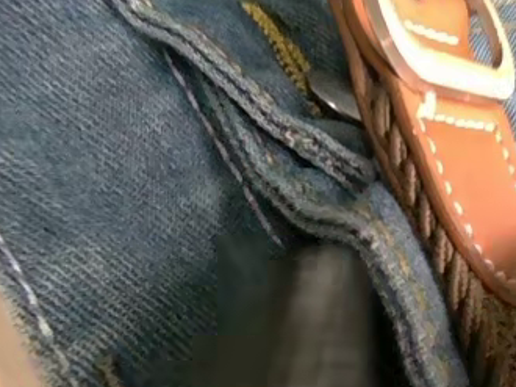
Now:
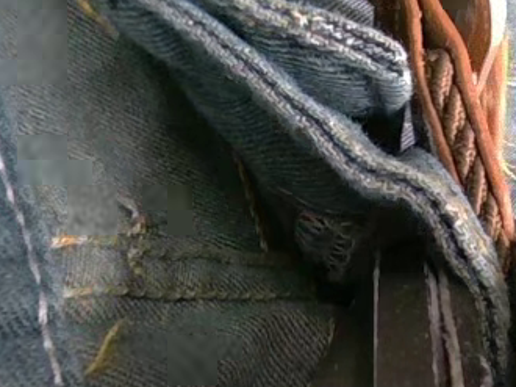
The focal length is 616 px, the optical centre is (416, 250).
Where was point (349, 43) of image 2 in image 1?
moved
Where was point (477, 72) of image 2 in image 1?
moved
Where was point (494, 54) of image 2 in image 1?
moved
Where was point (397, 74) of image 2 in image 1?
moved
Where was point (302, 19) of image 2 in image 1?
moved
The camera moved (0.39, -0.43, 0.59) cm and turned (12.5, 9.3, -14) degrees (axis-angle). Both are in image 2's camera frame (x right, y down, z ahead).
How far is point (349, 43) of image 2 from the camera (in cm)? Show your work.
In image 1: it moved, so can't triangulate
Estimated depth: about 7.1 cm
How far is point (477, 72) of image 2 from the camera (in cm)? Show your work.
In image 1: it moved, so can't triangulate
Estimated depth: about 8.1 cm
